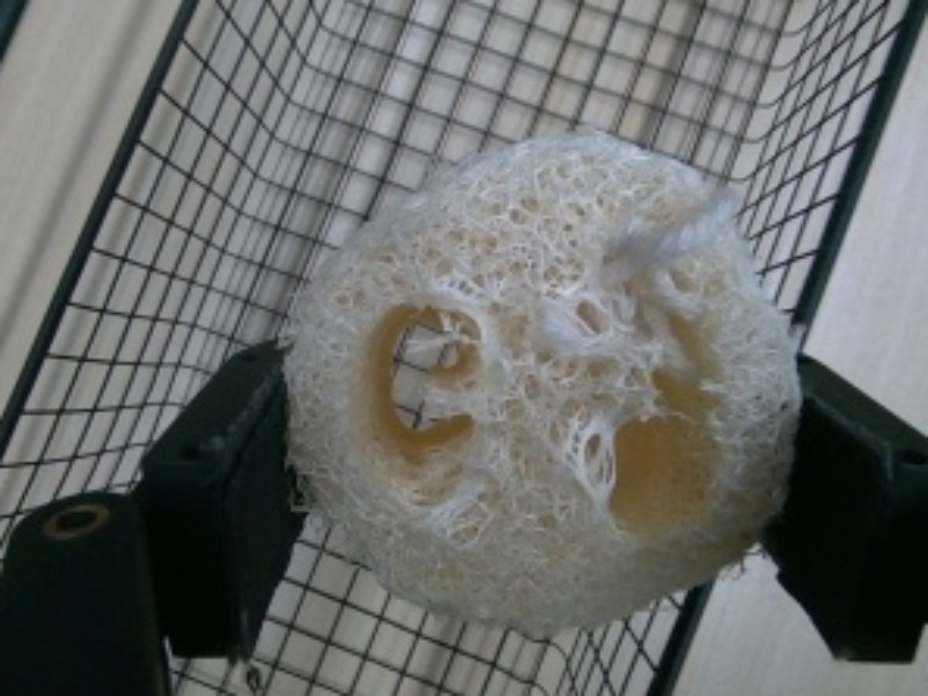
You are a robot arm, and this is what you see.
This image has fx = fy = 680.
<question>Before the grasp: does the pale round loofah sponge at [551, 285] fit within a 10 centimetres grip aperture?</question>
<answer>Yes</answer>
<question>depth of the pale round loofah sponge at [551, 285]
Tell me briefly.</question>
<answer>Depth: 7.8 centimetres.</answer>
